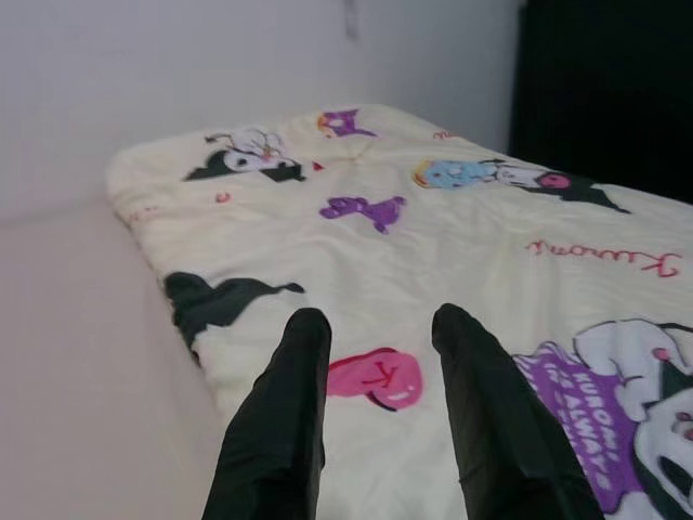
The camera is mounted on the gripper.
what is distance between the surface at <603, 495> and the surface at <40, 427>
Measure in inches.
16.4 inches

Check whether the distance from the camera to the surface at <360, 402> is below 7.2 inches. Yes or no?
No

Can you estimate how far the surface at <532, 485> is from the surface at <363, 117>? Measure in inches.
35.4 inches

